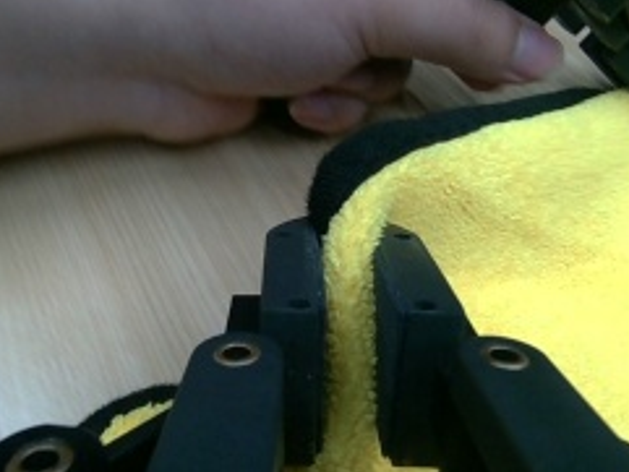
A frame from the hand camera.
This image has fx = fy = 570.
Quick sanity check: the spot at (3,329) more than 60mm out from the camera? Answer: yes
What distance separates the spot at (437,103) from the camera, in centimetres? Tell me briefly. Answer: Looking through the camera, the spot at (437,103) is about 24.2cm away.
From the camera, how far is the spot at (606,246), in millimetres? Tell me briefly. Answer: The depth of the spot at (606,246) is 177mm.
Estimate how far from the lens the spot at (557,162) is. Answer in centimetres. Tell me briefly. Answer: Measured from the camera, the spot at (557,162) is 17.2cm away.
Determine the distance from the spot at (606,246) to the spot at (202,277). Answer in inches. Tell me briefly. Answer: As the crow flies, the spot at (606,246) to the spot at (202,277) is 4.9in.
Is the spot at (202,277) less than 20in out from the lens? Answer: yes
